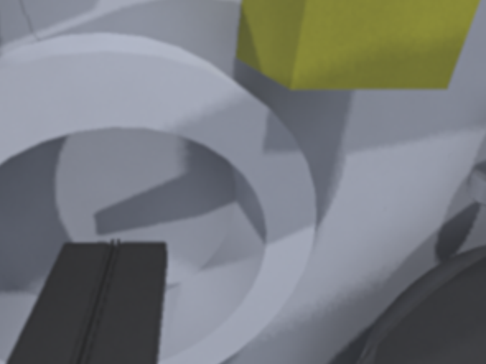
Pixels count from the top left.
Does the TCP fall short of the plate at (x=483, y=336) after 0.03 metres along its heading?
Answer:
yes
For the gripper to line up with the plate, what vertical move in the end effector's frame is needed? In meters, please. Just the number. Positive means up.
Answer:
-0.117
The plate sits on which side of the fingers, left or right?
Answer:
right
